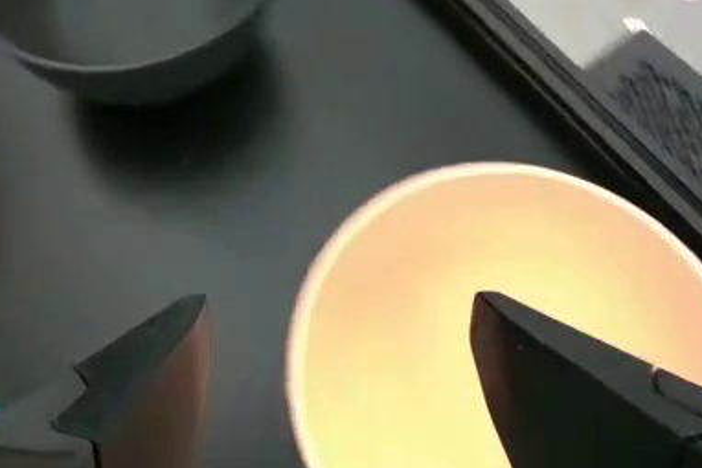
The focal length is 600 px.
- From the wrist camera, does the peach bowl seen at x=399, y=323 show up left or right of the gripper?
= right
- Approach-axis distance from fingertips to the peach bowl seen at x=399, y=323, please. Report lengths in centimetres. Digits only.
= 10.7
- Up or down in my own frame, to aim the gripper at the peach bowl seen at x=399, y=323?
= down
